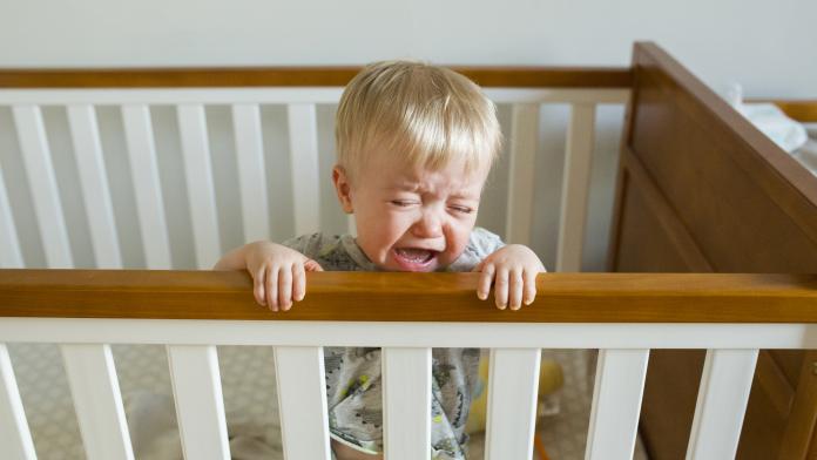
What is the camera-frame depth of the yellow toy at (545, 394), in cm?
123.3
